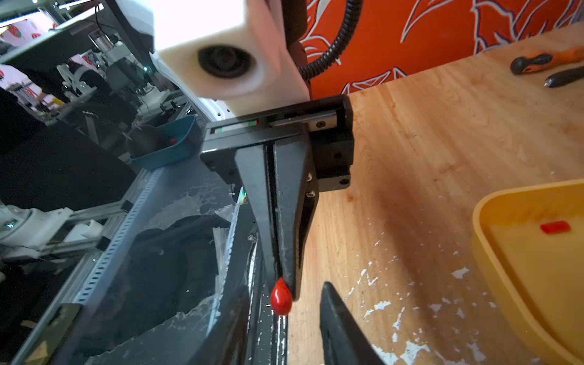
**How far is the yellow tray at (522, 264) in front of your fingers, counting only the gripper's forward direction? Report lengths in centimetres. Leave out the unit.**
12

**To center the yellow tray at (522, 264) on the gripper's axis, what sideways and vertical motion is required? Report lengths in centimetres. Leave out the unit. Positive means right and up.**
+28, -11

